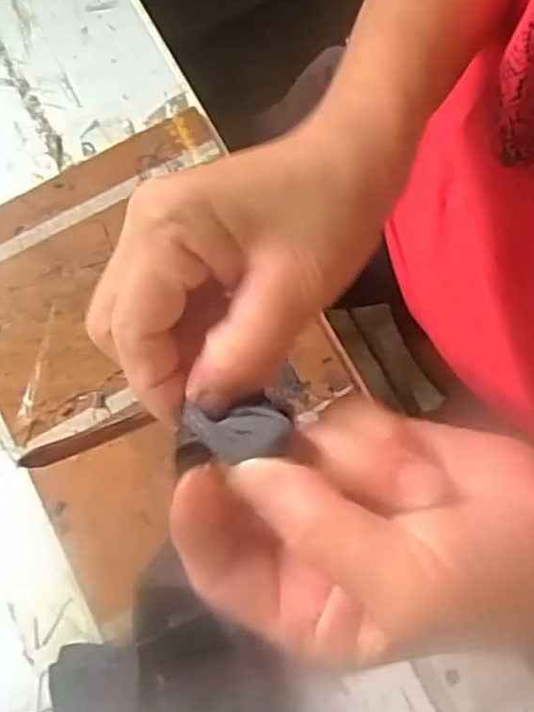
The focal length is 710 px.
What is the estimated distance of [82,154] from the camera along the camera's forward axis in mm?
416

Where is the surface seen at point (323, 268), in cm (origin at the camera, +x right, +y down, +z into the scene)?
(1.6, -2.7, 20.3)

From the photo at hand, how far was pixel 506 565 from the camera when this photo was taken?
0.186 meters

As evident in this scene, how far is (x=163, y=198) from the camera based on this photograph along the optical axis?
19.5 cm

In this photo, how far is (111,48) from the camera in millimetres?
418

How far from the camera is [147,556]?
387mm

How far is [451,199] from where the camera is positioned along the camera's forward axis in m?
0.354

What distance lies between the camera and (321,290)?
20.4 centimetres

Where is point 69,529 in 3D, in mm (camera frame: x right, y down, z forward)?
(-105, 87, 392)

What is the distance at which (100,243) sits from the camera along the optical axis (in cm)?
39.9

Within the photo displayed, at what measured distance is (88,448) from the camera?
395 mm

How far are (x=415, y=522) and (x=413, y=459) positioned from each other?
1.8 cm

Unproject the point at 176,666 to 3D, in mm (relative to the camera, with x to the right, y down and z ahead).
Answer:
(-46, 151, 384)
